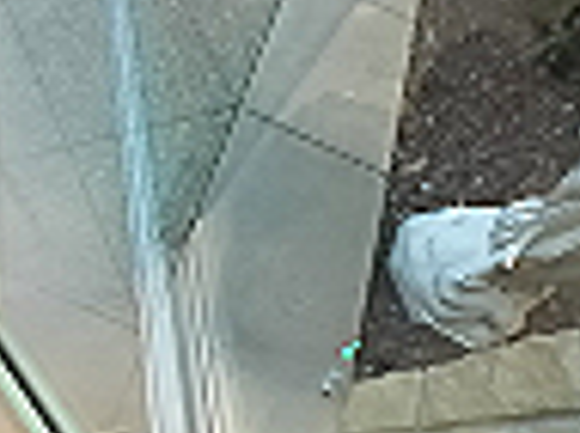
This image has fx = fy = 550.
Quick one: depth of pixel (448, 265) (metres)? Round it. The depth is 1.2 m.
Where along the depth axis is pixel (363, 167), counting from the camera (metres)? Round it. 1.5 m from the camera.
Which is closer: pixel (344, 271), pixel (485, 289)? Pixel (485, 289) is nearer the lens.
